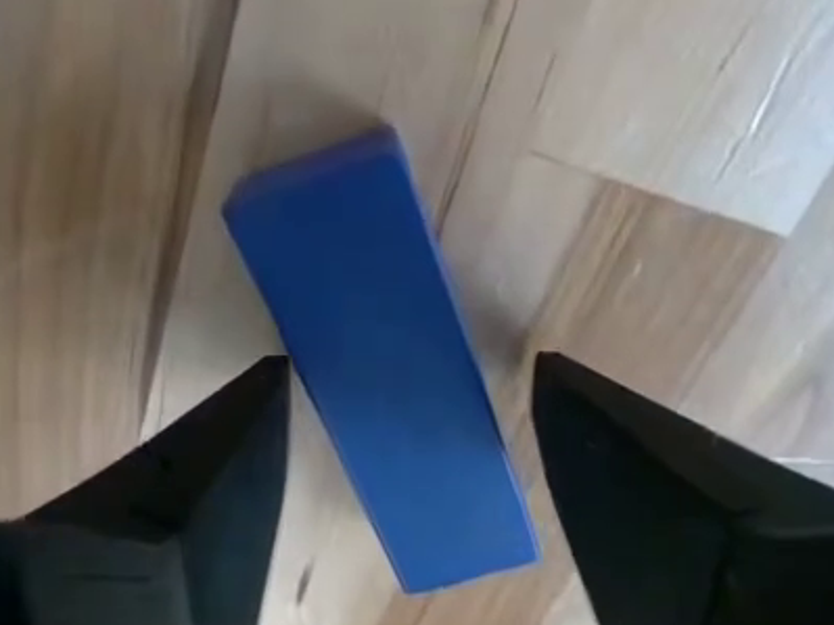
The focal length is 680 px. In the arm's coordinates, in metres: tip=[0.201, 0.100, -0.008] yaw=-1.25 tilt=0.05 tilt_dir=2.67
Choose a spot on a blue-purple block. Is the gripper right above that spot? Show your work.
Blue-purple block: at (385, 358)
Spot straight below the gripper: (422, 380)
Offset right in the picture ≈ -0.006 m
Offset up in the picture ≈ 0.008 m
Picture right, in the arm's axes = (cos(yaw), sin(yaw)) = (cos(-1.25), sin(-1.25)) = (0.315, -0.949)
Picture up, in the arm's axes = (-sin(yaw), cos(yaw)) = (0.949, 0.315)
Move = offset right × picture right + offset up × picture up = -0.006 × (0.315, -0.949) + 0.008 × (0.949, 0.315) = (0.006, 0.008) m
Target = tip + move = (0.201, 0.100) + (0.006, 0.008) = (0.207, 0.108) m
Length of the move = √(0.006² + 0.008²) = 0.010 m
Lined up (within 0.02 m)? 0.010 < 0.02, so yes
